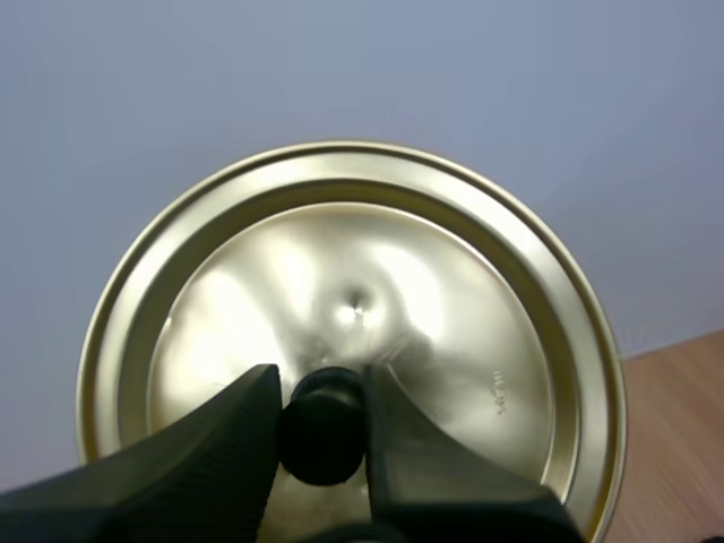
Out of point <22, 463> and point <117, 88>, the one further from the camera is point <22, 463>.
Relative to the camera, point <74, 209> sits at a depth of 25.6 cm.
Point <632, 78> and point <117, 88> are 31.2 cm apart.
